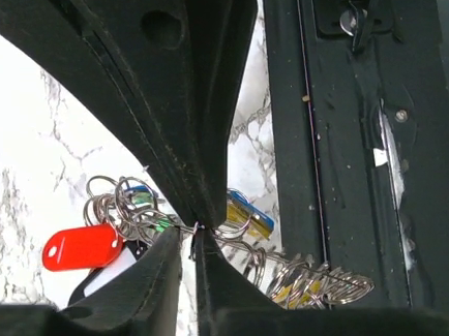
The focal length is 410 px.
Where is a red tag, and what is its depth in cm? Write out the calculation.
Location: (90, 247)
Endpoints: (80, 227), (84, 268)
Apparent span = sqrt((84 - 80)**2 + (268 - 227)**2) = 41 px
Physical span ~ 2.0 cm
Distance from the camera = focal length * physical span / apparent span = 410 * 2.0 / 41 = 20.0 cm
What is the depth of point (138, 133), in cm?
10.8
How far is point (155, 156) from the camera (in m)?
0.114
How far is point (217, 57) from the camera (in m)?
0.115
